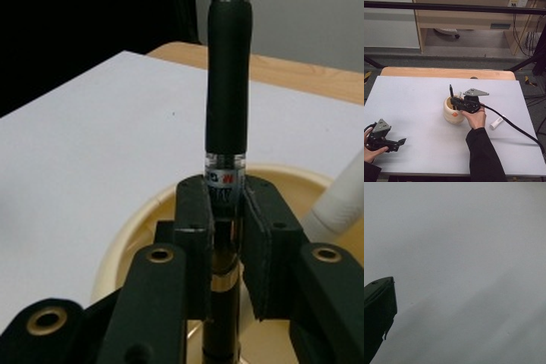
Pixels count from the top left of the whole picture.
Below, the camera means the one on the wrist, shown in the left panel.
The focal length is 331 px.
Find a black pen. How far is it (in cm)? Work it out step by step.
Location: (226, 97)
Edges: (207, 181), (243, 182)
Size in pixels = √((243 - 207)² + (182 - 181)²) = 36 px
Real size ≈ 1.0 cm
Distance = focal length · real size / size in pixels = 331 · 1.0 / 36 = 9.2 cm
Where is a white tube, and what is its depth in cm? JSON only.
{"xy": [357, 188], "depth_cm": 8.8}
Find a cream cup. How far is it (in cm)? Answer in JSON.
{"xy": [357, 220], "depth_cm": 9.2}
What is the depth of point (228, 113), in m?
0.088
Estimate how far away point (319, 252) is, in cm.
7.1
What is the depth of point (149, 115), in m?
0.368
